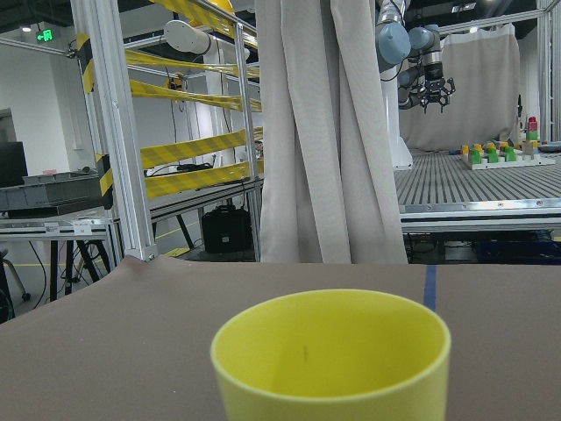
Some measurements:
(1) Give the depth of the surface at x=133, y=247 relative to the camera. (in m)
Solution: Close to 0.579 m.
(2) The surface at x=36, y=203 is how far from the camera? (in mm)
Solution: The camera is 1655 mm from the surface at x=36, y=203.
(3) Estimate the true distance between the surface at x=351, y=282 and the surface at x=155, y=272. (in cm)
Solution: Somewhere around 26.3 cm.
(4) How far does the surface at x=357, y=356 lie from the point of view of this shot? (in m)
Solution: I'd say 0.170 m.
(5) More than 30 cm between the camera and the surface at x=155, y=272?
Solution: yep
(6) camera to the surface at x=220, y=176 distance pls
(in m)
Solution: Roughly 2.100 m from the viewpoint.
